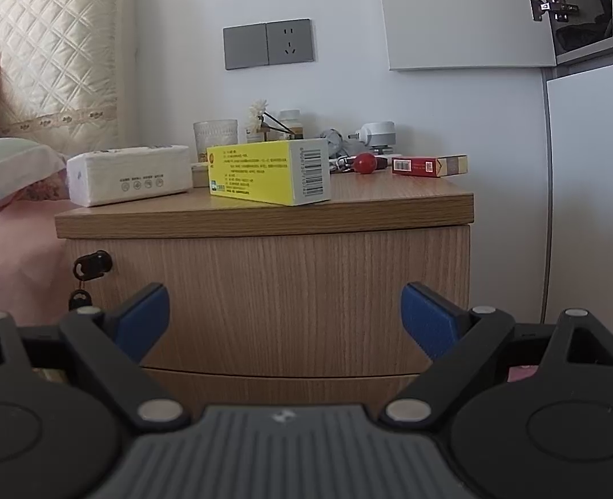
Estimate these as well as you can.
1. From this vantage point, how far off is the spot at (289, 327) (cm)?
Approx. 38.4 cm.
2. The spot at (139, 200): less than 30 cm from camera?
No.
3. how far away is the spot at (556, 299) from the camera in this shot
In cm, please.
Approx. 77.2 cm.
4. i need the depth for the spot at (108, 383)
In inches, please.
Approx. 2.5 in.
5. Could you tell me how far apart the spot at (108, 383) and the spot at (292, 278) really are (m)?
Approx. 0.307 m.
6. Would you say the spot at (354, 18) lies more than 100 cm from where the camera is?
No.
